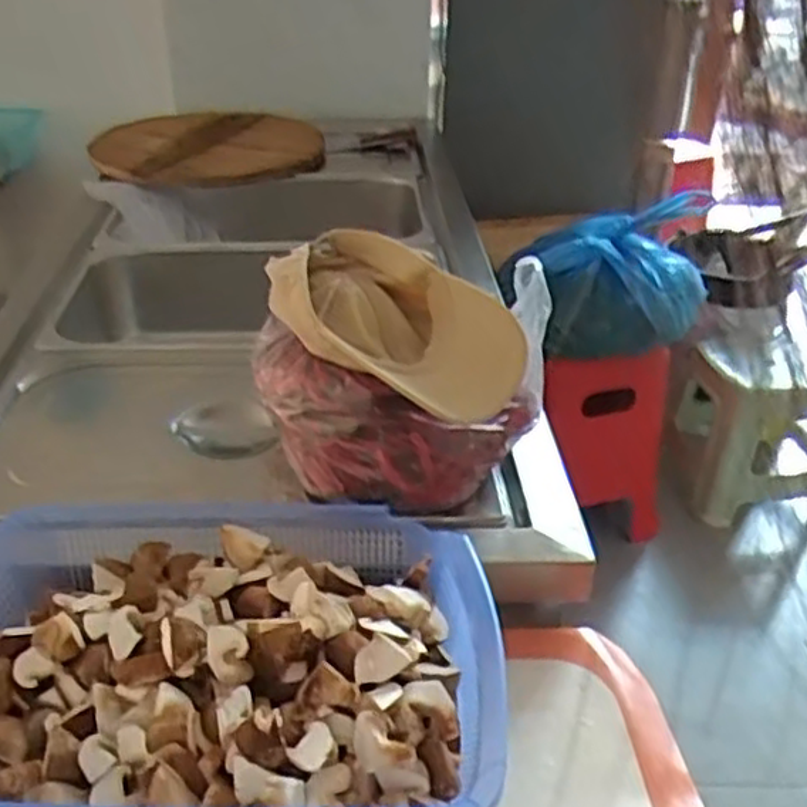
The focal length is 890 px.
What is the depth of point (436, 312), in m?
0.773
